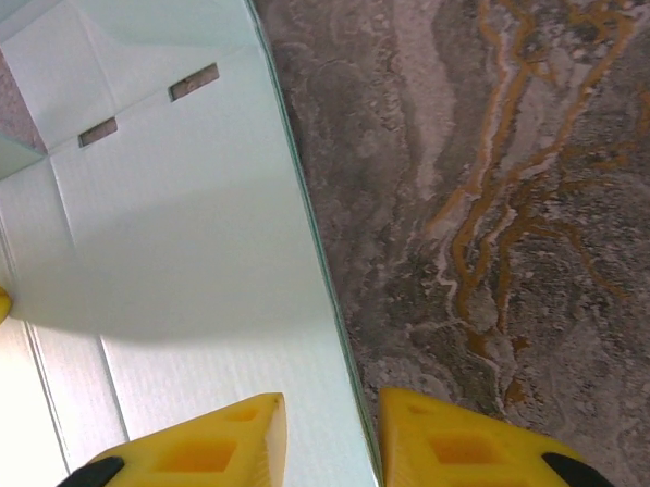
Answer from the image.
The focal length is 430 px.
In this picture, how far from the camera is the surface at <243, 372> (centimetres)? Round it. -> About 14cm
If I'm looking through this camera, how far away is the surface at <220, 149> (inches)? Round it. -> About 5in
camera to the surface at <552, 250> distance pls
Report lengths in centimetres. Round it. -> About 10cm
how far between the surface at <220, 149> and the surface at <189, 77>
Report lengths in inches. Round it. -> About 1in
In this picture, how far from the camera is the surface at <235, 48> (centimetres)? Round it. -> About 13cm
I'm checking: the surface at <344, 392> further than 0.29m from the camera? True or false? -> False
